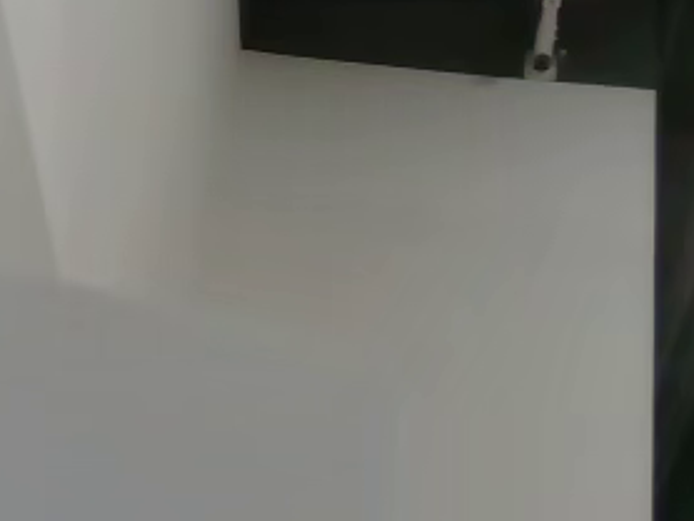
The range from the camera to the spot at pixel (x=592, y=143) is 2.54 m.
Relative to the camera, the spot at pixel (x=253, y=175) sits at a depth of 2.40 m.
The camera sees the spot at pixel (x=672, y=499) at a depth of 4.89 m.
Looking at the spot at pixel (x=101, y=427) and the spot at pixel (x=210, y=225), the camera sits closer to the spot at pixel (x=101, y=427).
